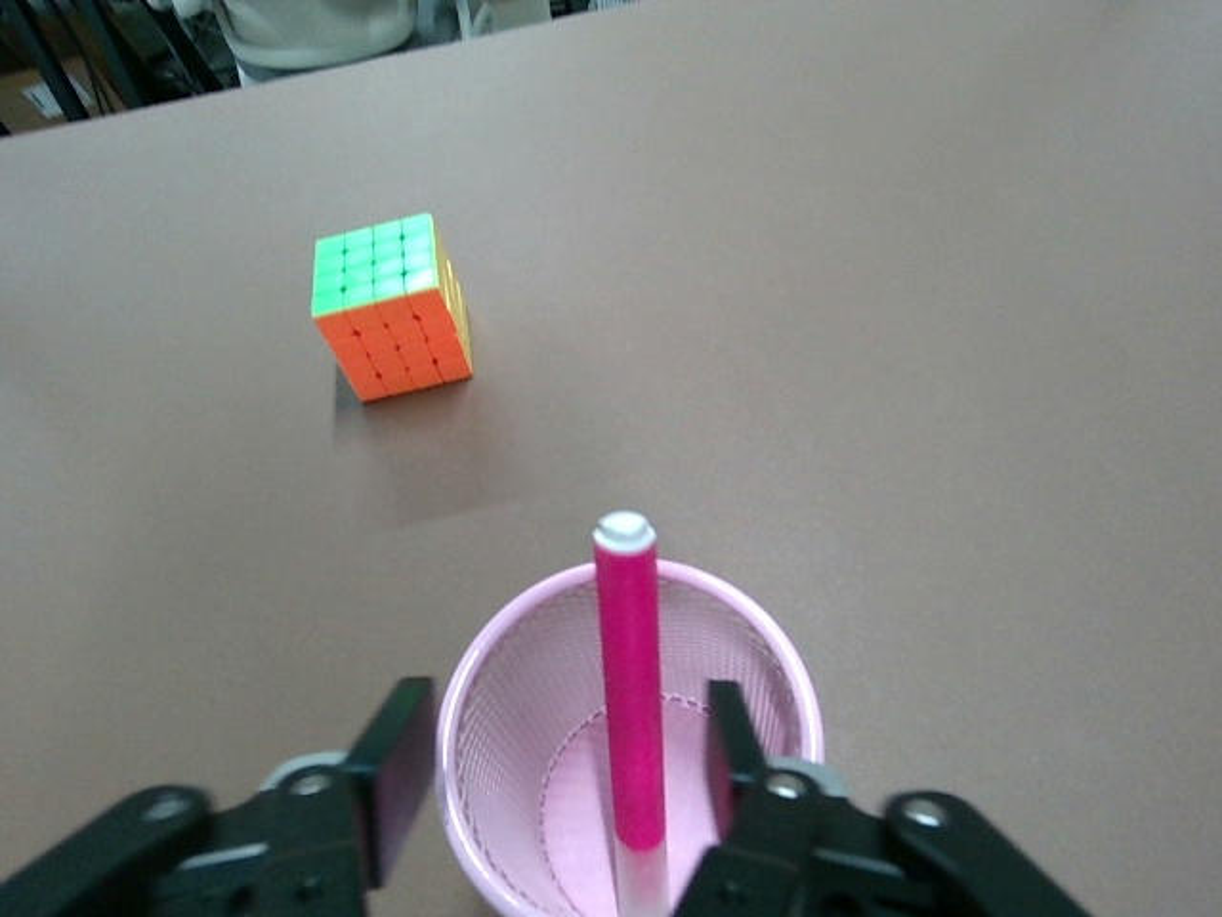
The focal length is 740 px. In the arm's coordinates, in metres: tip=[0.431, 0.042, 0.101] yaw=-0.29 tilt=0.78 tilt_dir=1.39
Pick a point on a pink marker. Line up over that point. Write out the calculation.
Pink marker: at (627, 688)
Going straight down, the gripper lands at: (605, 815)
Error right in the image ≈ 0.010 m
Error up in the image ≈ 0.021 m
Image right, in the arm's axes = (cos(yaw), sin(yaw)) = (cos(-0.29), sin(-0.29)) = (0.958, -0.286)
Image up, in the arm's axes = (-sin(yaw), cos(yaw)) = (0.286, 0.958)
Move = error right × image right + error up × image up = 0.010 × (0.958, -0.286) + 0.021 × (0.286, 0.958) = (0.016, 0.017) m
Target = tip + move = (0.431, 0.042) + (0.016, 0.017) = (0.447, 0.059) m
Distance to move = √(0.016² + 0.017²) = 0.023 m
Lined up before the move (within 0.02 m)? 0.023 ≥ 0.02, so no
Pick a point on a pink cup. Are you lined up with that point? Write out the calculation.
Pink cup: at (566, 803)
Going straight down, the gripper lands at: (605, 815)
Error right in the image ≈ -0.018 m
Error up in the image ≈ 0.014 m
Image right, in the arm's axes = (cos(yaw), sin(yaw)) = (cos(-0.29), sin(-0.29)) = (0.958, -0.286)
Image up, in the arm's axes = (-sin(yaw), cos(yaw)) = (0.286, 0.958)
Move = error right × image right + error up × image up = -0.018 × (0.958, -0.286) + 0.014 × (0.286, 0.958) = (-0.013, 0.019) m
Target = tip + move = (0.431, 0.042) + (-0.013, 0.019) = (0.418, 0.061) m
Distance to move = √((-0.013)² + 0.019²) = 0.023 m
Lined up (within 0.02 m)? 0.023 ≥ 0.02, so no
